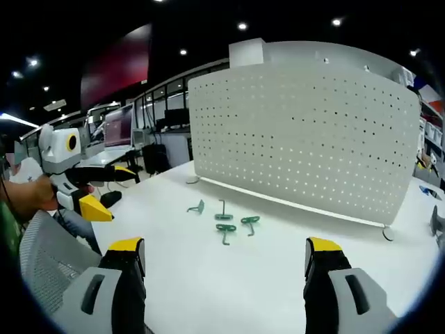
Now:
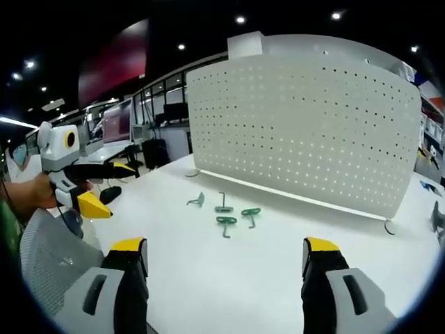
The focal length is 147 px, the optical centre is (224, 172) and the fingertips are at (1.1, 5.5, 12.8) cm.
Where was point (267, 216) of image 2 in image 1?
[266, 224]
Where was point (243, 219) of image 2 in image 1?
[242, 226]
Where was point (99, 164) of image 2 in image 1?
[100, 167]
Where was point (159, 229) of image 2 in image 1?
[159, 234]
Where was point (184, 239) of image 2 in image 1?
[184, 245]
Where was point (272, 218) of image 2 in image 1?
[271, 226]
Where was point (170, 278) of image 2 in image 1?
[169, 282]
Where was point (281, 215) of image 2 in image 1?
[280, 223]
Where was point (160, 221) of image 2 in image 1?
[161, 227]
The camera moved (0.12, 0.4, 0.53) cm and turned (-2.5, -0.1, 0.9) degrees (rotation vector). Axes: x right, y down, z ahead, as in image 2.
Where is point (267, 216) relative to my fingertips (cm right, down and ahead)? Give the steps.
Same point in image 1: (266, 224)
Lens distortion: small
Corrected for the turn = (266, 224) rotated by (2.5, 0.1, -0.9) degrees = (266, 216)
Parallax in x = 266 - 267 = -1 px, too small to triangulate
Estimated depth: about 31.7 cm
Right of the camera: about 9.7 cm
Down from the camera: about 10.1 cm
From the fingertips = (right, down, depth) - fingertips = (9.7, 10.1, 31.7) - (1.1, 5.5, 12.8) = (8.6, 4.6, 18.9) cm
Between the fingers? no
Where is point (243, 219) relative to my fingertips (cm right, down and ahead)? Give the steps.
Same point in image 1: (242, 226)
Lens distortion: small
Corrected for the turn = (242, 226) rotated by (2.5, 0.1, -0.9) degrees = (243, 219)
Parallax in x = 243 - 243 = 0 px, too small to triangulate
Estimated depth: about 31.4 cm
Right of the camera: about 4.1 cm
Down from the camera: about 10.4 cm
From the fingertips = (right, down, depth) - fingertips = (4.1, 10.4, 31.4) - (1.1, 5.5, 12.8) = (3.0, 4.9, 18.6) cm
Between the fingers? no
